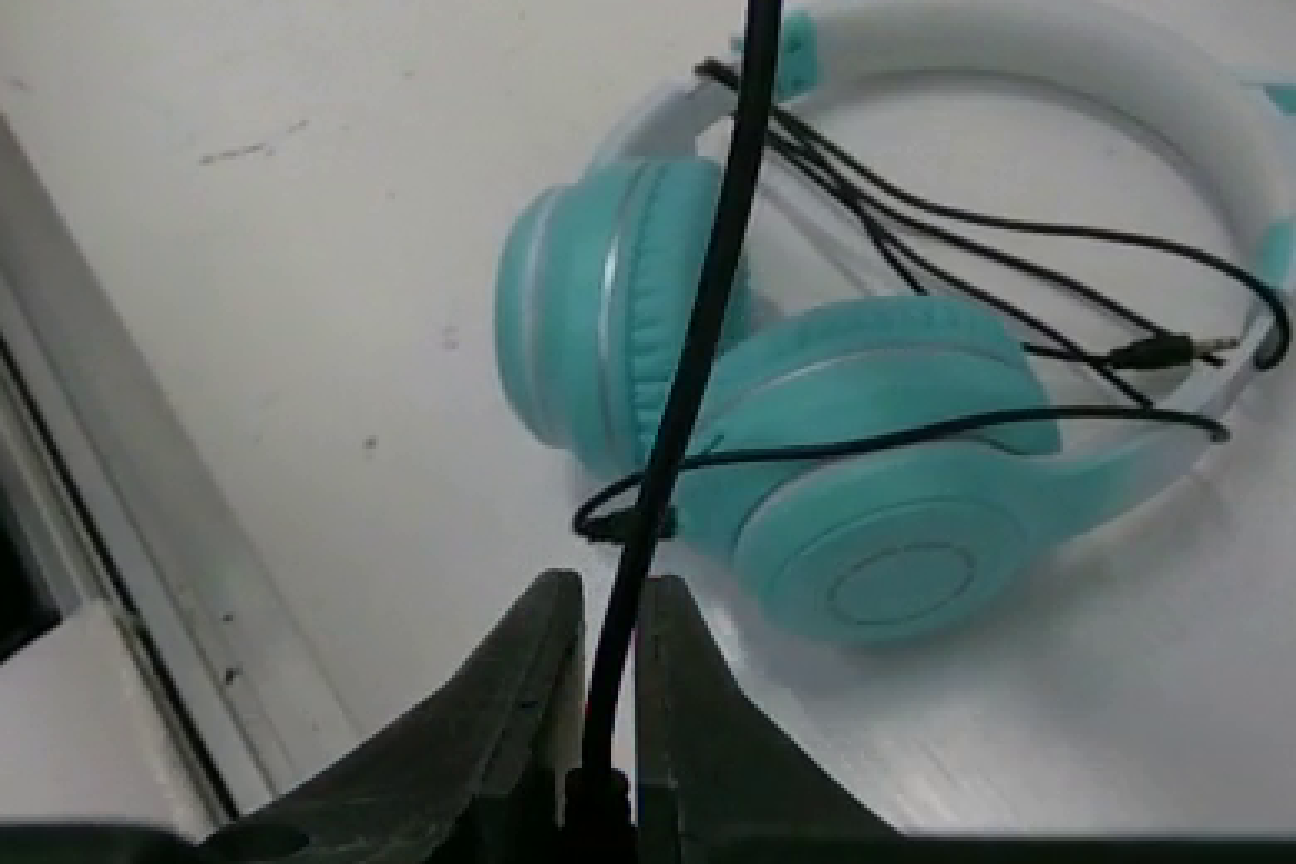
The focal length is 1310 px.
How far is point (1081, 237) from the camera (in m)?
0.360
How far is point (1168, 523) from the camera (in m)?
0.317
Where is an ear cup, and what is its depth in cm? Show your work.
Location: (599, 264)
Opposite edges: (555, 442), (625, 162)
Span in pixels = sqrt((625 - 555)^2 + (442 - 162)^2) = 289 px
Actual span ≈ 7.0 cm
Depth = focal length * actual span / span in pixels = 1310 * 7.0 / 289 = 31.7 cm
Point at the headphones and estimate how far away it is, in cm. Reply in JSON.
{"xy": [885, 546], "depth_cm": 26.9}
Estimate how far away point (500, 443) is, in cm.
37.5
